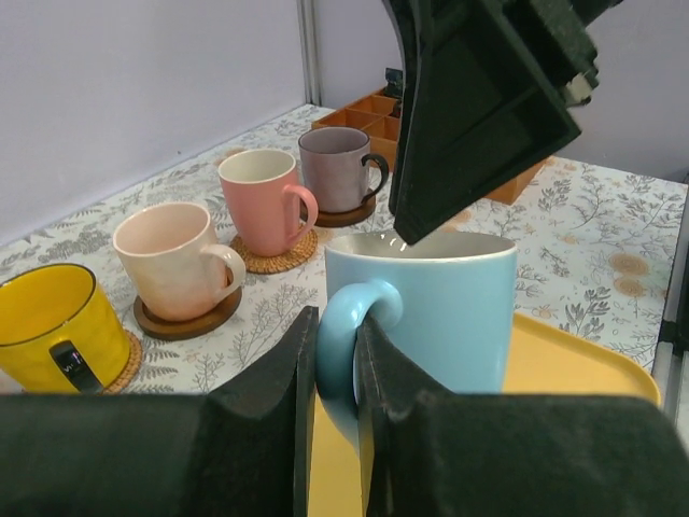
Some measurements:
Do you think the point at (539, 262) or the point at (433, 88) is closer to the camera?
point at (433, 88)
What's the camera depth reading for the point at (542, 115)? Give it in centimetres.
15.3
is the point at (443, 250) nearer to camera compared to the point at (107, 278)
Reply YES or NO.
YES
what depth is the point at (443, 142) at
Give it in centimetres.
16.6
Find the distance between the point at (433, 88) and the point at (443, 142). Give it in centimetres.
2.1
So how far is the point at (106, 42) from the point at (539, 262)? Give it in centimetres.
64.6
